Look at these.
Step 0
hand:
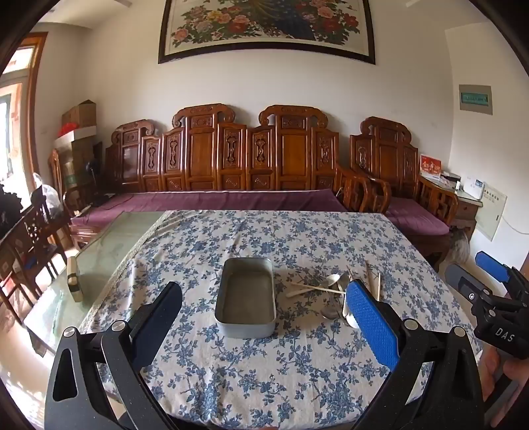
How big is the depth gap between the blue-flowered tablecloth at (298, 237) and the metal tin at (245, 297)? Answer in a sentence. In this image, the blue-flowered tablecloth at (298, 237) is behind the metal tin at (245, 297) by roughly 24.1 cm.
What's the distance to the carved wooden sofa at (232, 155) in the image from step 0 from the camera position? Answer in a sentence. The estimated depth of the carved wooden sofa at (232, 155) in the image from step 0 from the camera is 144.5 cm.
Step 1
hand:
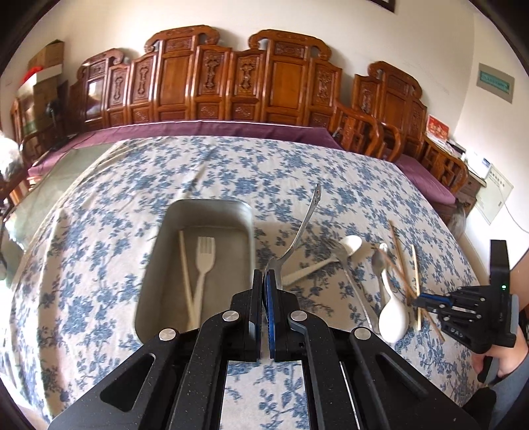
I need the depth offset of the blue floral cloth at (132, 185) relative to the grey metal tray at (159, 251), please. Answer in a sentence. From the camera, the blue floral cloth at (132, 185) is more distant than the grey metal tray at (159, 251) by 15.1 cm.
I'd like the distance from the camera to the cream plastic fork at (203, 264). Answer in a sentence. The range from the camera to the cream plastic fork at (203, 264) is 26.2 cm.
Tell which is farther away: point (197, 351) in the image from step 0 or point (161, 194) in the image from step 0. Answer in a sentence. Measured from the camera, the farther of point (197, 351) in the image from step 0 and point (161, 194) in the image from step 0 is point (161, 194) in the image from step 0.
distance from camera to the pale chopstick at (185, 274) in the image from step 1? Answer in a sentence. In camera coordinates, the pale chopstick at (185, 274) in the image from step 1 has a depth of 24.8 cm.
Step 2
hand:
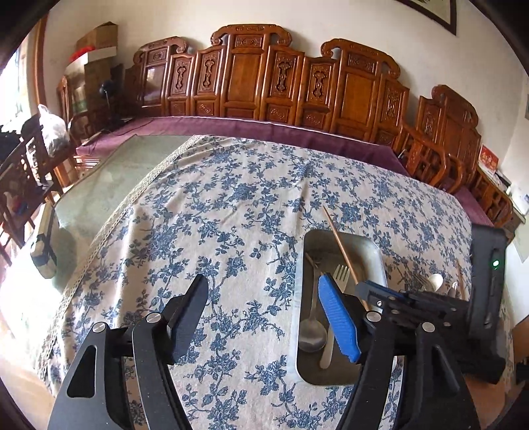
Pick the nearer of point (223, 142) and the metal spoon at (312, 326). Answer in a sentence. Checking point (223, 142) against the metal spoon at (312, 326), the one with less depth is the metal spoon at (312, 326).
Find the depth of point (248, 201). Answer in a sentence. In this image, the depth of point (248, 201) is roughly 40.0 cm.
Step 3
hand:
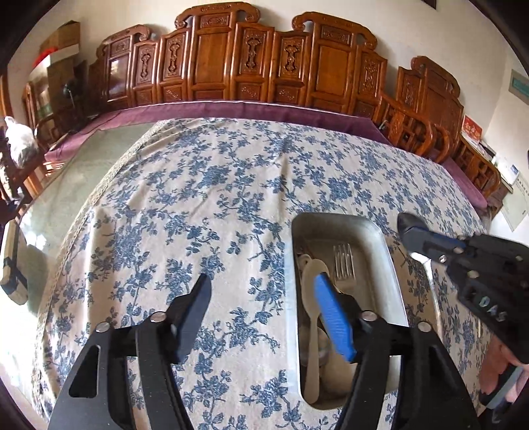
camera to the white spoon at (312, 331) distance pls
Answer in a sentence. The camera is separated from the white spoon at (312, 331) by 18.1 cm.
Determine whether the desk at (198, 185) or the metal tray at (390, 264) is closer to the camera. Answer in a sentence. Comparing how far the desk at (198, 185) and the metal tray at (390, 264) are from the camera, the nearer is the metal tray.
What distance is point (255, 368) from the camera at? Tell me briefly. The picture puts point (255, 368) at a depth of 16.8 cm.
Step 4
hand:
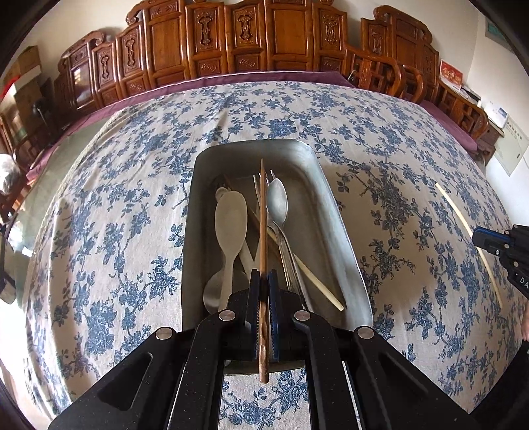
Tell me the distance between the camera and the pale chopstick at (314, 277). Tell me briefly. The pale chopstick at (314, 277) sits 16.2 cm from the camera.
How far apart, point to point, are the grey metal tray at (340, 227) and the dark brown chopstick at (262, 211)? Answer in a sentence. Between the grey metal tray at (340, 227) and the dark brown chopstick at (262, 211), the distance is 6.2 cm.
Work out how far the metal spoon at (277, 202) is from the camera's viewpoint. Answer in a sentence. Measured from the camera, the metal spoon at (277, 202) is 18.2 cm away.
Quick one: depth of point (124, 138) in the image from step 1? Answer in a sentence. Point (124, 138) in the image from step 1 has a depth from the camera of 85.1 cm.
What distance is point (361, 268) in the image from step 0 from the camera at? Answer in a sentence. Relative to the camera, point (361, 268) in the image from step 0 sits at a depth of 56.0 cm.
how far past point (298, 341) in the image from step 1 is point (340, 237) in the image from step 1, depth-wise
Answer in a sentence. The range offset of point (340, 237) in the image from step 1 beyond point (298, 341) in the image from step 1 is 26.9 cm.
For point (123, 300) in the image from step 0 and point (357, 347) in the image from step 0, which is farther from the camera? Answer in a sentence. Between point (123, 300) in the image from step 0 and point (357, 347) in the image from step 0, the object deeper in the scene is point (123, 300) in the image from step 0.
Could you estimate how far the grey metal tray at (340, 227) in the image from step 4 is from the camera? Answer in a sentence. The depth of the grey metal tray at (340, 227) in the image from step 4 is 15.1 cm.
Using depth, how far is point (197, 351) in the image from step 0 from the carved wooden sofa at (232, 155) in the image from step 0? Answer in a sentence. Point (197, 351) in the image from step 0 and the carved wooden sofa at (232, 155) in the image from step 0 sit about 136.1 cm from each other.
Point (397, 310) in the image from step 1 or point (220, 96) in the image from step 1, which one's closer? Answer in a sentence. For point (220, 96) in the image from step 1 versus point (397, 310) in the image from step 1, closer to the camera is point (397, 310) in the image from step 1.
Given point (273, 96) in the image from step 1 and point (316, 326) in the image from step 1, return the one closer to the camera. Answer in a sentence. Comparing point (273, 96) in the image from step 1 with point (316, 326) in the image from step 1, the nearer to the camera is point (316, 326) in the image from step 1.
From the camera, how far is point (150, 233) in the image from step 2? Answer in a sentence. The depth of point (150, 233) in the image from step 2 is 32.1 cm.
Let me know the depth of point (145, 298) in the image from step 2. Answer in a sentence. From where the picture was taken, point (145, 298) in the image from step 2 is about 23.9 cm away.
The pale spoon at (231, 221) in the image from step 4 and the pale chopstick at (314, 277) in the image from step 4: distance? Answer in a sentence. The distance from the pale spoon at (231, 221) in the image from step 4 to the pale chopstick at (314, 277) in the image from step 4 is 9.0 cm.
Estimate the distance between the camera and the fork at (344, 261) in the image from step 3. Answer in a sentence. The fork at (344, 261) in the image from step 3 has a depth from the camera of 25.3 cm.
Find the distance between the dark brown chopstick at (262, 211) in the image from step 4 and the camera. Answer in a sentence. The dark brown chopstick at (262, 211) in the image from step 4 is at a depth of 15.6 cm.
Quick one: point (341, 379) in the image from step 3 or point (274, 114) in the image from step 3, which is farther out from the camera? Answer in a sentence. Seen from the camera, of point (274, 114) in the image from step 3 and point (341, 379) in the image from step 3 the further one is point (274, 114) in the image from step 3.
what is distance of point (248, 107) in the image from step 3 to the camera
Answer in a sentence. The depth of point (248, 107) in the image from step 3 is 90.5 cm.
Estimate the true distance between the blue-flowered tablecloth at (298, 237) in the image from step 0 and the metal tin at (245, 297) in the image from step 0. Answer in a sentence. A straight line from the blue-flowered tablecloth at (298, 237) in the image from step 0 to the metal tin at (245, 297) in the image from step 0 would be 32.0 cm long.
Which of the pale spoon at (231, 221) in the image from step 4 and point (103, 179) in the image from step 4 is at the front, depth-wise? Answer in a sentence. The pale spoon at (231, 221) in the image from step 4 and point (103, 179) in the image from step 4 differ in depth, and the closer of them is the pale spoon at (231, 221) in the image from step 4.
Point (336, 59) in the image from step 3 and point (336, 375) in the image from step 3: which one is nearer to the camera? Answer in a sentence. Comparing point (336, 59) in the image from step 3 with point (336, 375) in the image from step 3, the nearer to the camera is point (336, 375) in the image from step 3.
